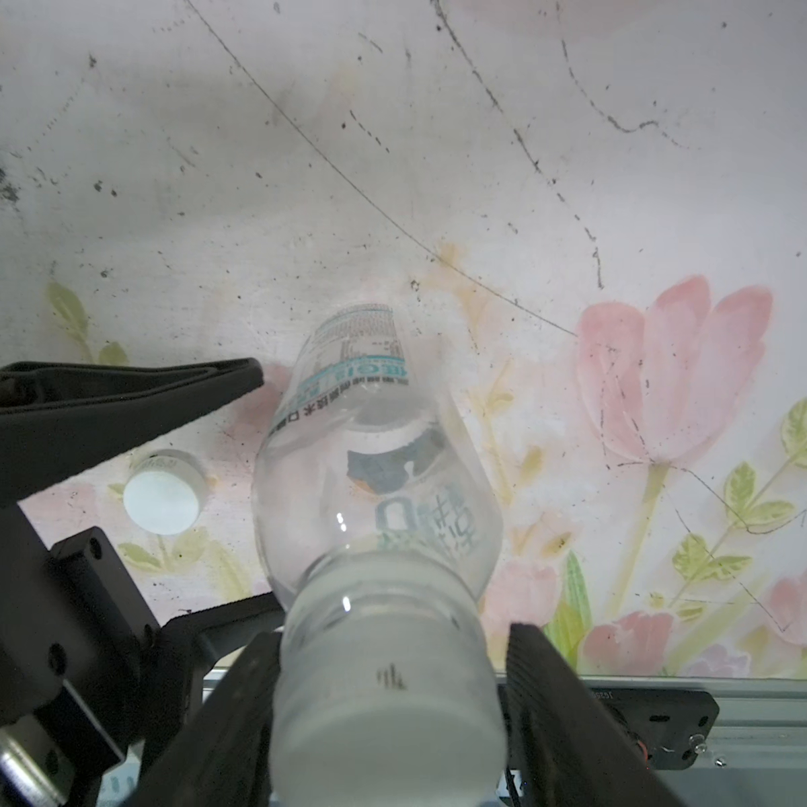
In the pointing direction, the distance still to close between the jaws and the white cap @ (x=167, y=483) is 12.8 centimetres.
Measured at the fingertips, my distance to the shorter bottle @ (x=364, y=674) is 2.5 centimetres.
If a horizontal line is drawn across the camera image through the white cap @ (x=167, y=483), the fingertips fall below it.
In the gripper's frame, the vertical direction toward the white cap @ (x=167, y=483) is down.
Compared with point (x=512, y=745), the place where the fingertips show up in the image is higher.
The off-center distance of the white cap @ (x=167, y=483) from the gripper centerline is 11.9 centimetres to the left.
